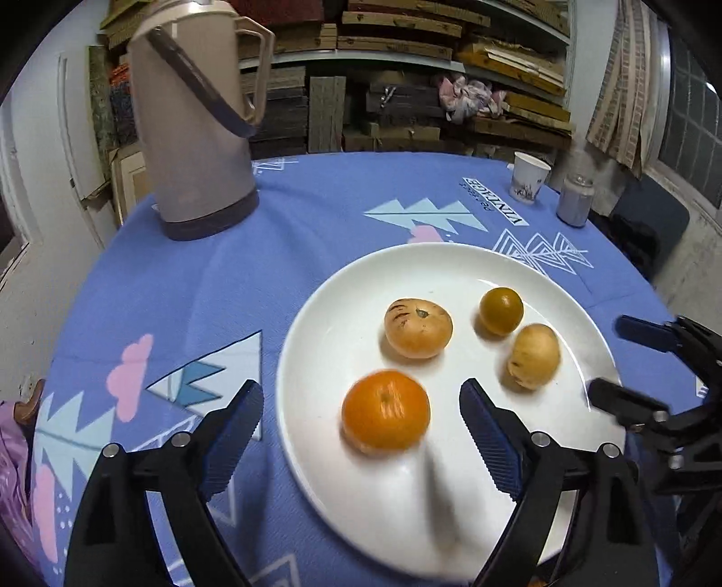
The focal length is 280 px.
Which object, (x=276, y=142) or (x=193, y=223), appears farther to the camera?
(x=276, y=142)

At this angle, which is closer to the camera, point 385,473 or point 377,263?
point 385,473

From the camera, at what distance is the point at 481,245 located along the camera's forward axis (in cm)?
31.5

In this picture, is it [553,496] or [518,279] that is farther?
[518,279]

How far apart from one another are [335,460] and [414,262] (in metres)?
0.17

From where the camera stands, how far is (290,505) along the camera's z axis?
0.13 meters

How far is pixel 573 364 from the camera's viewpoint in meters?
0.18

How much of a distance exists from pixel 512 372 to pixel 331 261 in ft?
0.65

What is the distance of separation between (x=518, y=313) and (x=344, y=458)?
0.525ft

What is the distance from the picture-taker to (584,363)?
0.585ft

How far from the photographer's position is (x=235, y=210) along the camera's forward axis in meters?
0.33

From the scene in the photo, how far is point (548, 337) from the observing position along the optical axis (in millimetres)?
159

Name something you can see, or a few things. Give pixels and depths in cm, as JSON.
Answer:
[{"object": "orange mandarin", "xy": [385, 416], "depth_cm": 12.6}, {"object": "spotted yellow fruit", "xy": [418, 328], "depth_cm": 17.3}, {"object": "small dark-orange fruit", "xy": [501, 310], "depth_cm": 19.0}, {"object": "tall beige thermos", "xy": [199, 118], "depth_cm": 21.4}, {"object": "white plate", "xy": [451, 519], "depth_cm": 12.0}, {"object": "tan pear-like fruit", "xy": [534, 356], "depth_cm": 15.8}]

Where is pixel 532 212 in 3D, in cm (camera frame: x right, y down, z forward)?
(29.9, -16.6, 40.1)

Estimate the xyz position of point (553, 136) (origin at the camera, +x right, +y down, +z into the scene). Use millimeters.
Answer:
(1074, -960, 1053)

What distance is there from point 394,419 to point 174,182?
1.149 ft

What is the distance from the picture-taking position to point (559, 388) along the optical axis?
17.5 centimetres

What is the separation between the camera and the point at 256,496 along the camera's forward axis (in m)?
0.13
